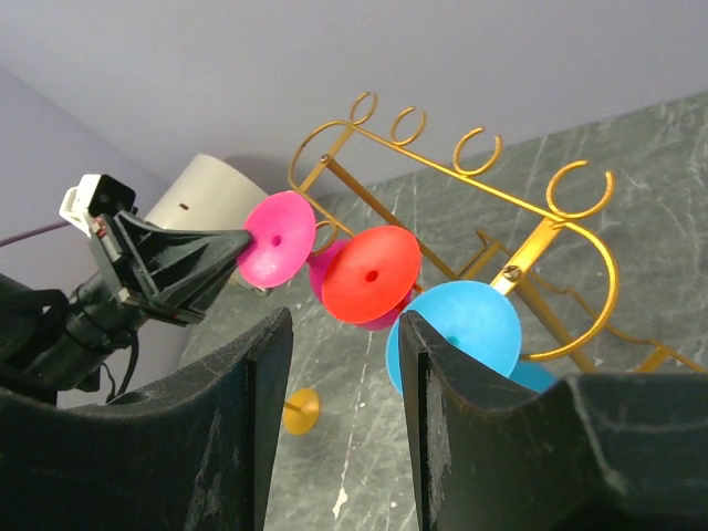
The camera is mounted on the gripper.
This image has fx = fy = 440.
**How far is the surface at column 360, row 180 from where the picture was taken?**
About 90.1 centimeters from the camera.

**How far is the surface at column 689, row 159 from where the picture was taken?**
About 55.4 centimeters from the camera.

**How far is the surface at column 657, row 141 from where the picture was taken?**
About 59.1 centimeters from the camera.

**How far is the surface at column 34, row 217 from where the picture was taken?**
About 80.4 centimeters from the camera.

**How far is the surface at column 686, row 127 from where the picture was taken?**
About 57.8 centimeters from the camera.

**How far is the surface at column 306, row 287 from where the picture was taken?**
About 85.2 centimeters from the camera.

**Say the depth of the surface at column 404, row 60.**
Depth: 64.2 centimeters.

